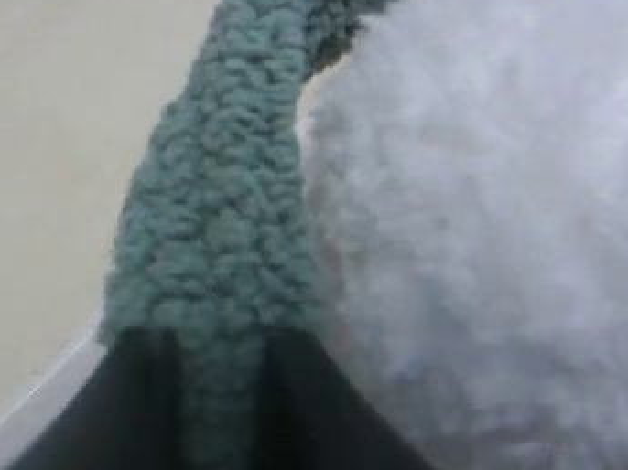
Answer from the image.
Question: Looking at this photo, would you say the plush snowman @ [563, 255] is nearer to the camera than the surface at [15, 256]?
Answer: yes

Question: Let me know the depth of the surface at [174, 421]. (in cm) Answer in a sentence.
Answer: The estimated depth of the surface at [174, 421] from the camera is 10.5 centimeters.

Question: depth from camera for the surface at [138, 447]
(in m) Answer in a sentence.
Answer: In this image, the depth of the surface at [138, 447] is roughly 0.084 meters.

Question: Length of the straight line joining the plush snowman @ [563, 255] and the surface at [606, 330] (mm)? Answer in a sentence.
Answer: The segment joining the plush snowman @ [563, 255] and the surface at [606, 330] has a length of 12 millimeters.

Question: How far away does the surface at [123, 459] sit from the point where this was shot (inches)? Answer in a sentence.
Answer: Relative to the camera, the surface at [123, 459] sits at a depth of 3.2 inches.

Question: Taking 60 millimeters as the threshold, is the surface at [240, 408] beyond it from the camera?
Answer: yes

